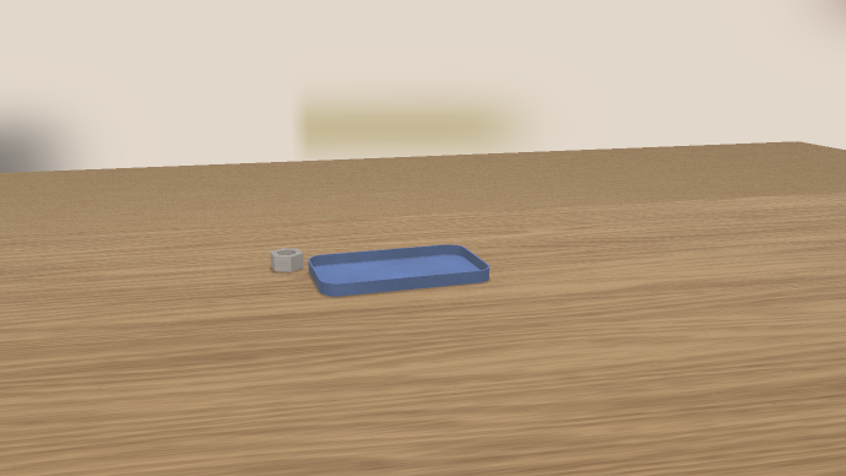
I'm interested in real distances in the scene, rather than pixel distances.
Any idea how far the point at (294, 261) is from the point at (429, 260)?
~5.9 inches

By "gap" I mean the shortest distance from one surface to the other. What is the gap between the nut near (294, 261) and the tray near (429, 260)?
~0.3 inches

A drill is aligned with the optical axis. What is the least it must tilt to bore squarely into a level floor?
~74 degrees

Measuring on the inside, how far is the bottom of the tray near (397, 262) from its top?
~0.4 inches

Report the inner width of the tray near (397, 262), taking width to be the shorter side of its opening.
~3.8 inches

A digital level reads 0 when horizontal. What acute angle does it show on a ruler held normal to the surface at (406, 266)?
~90 degrees

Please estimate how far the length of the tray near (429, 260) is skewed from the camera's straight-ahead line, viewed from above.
~72 degrees

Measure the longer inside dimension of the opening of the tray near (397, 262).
~6.9 inches

